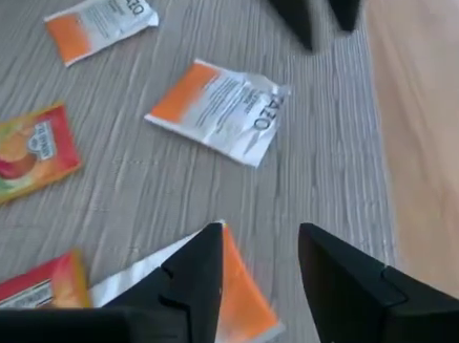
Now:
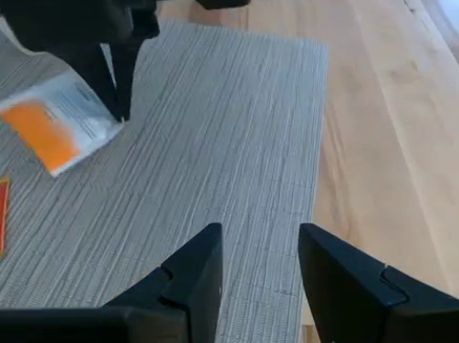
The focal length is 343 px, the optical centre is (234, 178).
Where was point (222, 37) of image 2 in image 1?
out of view
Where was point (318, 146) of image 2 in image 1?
[395, 97]
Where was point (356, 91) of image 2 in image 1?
[433, 26]
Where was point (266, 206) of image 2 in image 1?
[340, 173]
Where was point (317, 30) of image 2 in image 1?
out of view
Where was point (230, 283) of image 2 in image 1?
hidden
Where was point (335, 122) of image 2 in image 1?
[411, 66]
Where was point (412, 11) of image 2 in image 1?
out of view
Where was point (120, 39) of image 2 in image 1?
moved
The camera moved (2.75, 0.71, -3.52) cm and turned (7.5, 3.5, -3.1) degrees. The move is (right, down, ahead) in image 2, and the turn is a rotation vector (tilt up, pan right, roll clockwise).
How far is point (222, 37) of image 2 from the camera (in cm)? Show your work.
Same point in image 1: out of view, so can't triangulate
Depth by eye ≈ 35.9 cm
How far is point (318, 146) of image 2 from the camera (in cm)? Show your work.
Same point in image 1: (395, 97)
Lens distortion: small
Corrected for the turn = (395, 97) rotated by (-7.5, -3.5, 3.1) degrees = (370, 153)
Shift in x = 370 - 318 = 52 px
Pixels from centre = 370 - 234 = 136 px
Depth = (focal length · move right - pixels from centre · move ahead) / shift = (343 · 2.75 - 136 · (-3.52)) / 52 = (943.25 - (-478.72)) / 52 = 1421.97 / 52 = 27.3 cm
